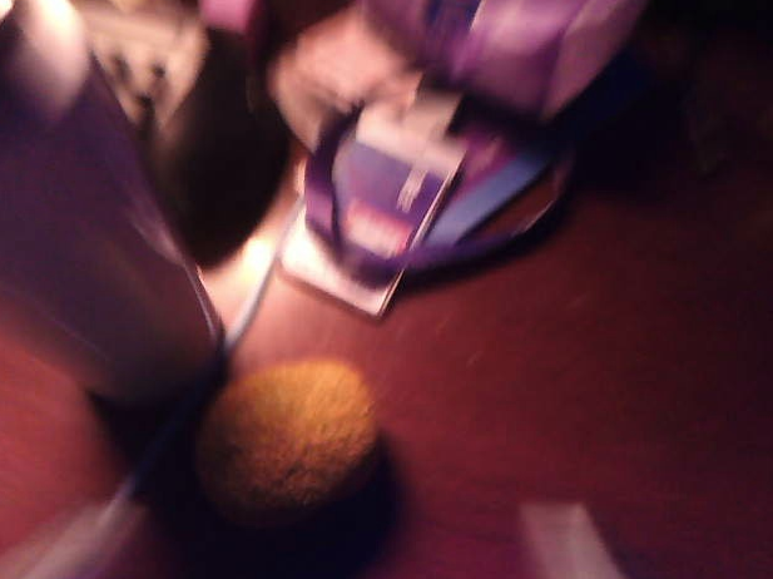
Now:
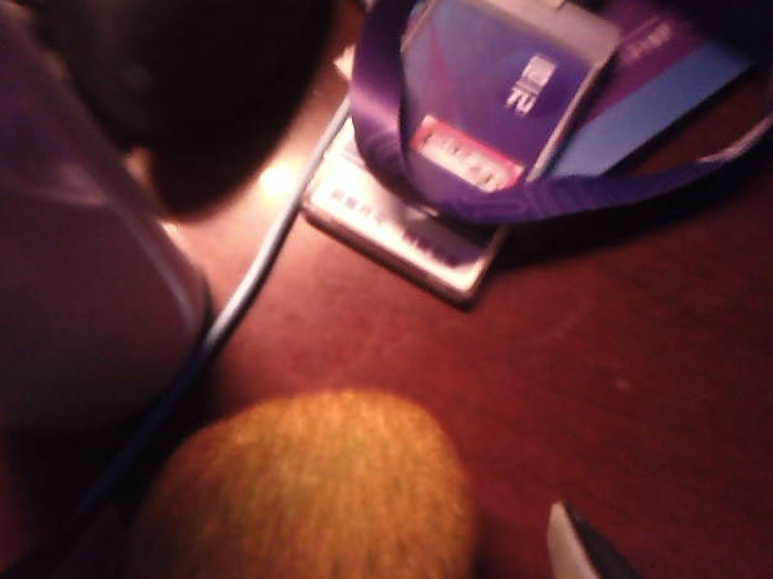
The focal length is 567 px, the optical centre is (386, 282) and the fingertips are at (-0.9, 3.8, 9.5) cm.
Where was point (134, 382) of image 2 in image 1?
[186, 368]
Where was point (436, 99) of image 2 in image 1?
[355, 203]
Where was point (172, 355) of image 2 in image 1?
[204, 354]
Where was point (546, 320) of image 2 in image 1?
[426, 327]
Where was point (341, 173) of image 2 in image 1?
[300, 248]
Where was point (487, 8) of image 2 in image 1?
[383, 147]
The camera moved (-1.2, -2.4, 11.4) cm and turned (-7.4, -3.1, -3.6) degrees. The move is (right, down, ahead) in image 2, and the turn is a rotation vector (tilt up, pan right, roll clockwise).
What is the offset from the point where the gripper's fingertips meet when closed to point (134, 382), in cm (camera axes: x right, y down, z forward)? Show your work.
In image 1: (186, 368)
Lens distortion: small
Corrected for the turn = (186, 368) rotated by (7.4, 3.1, 3.6) degrees = (219, 282)
Disparity in y = 282 - 382 = -100 px
Pixels from centre = 282 - 282 = 0 px
Depth = (focal length * move down - pixels from centre * move ahead) / disparity = (567 * (-2.4) - 0 * 11.4) / (-100) = (-1360.8 - 0) / (-100) = -1360.8 / (-100) = 13.6 cm
Right of the camera = (x - centre x) * depth / focal length = (134 - 386) * 13.6 / 567 = -6.0 cm
Down from the camera = (y - centre y) * depth / focal length = (382 - 282) * 13.6 / 567 = 2.4 cm
From the fingertips = (right, down, depth) - fingertips = (-6.0, 2.4, 13.6) - (-0.9, 3.8, 9.5) = (-5.1, -1.4, 4.1) cm
Between the fingers? no
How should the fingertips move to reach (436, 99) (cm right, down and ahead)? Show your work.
In image 1: (355, 203)
Lens distortion: small
Corrected for the turn = (355, 203) rotated by (7.4, 3.1, 3.6) degrees = (393, 126)
Disparity in x = 393 - 436 = -43 px
Pixels from centre = 393 - 386 = 7 px
Depth = (focal length * move right - pixels from centre * move ahead) / disparity = (567 * (-1.2) - 7 * 11.4) / (-43) = (-680.4 - 79.8) / (-43) = -760.2 / (-43) = 17.7 cm
Right of the camera = (x - centre x) * depth / focal length = (436 - 386) * 17.7 / 567 = 1.6 cm
Down from the camera = (y - centre y) * depth / focal length = (99 - 282) * 17.7 / 567 = -5.7 cm
From the fingertips = (right, down, depth) - fingertips = (1.6, -5.7, 17.7) - (-0.9, 3.8, 9.5) = (2.5, -9.5, 8.2) cm
Between the fingers? no
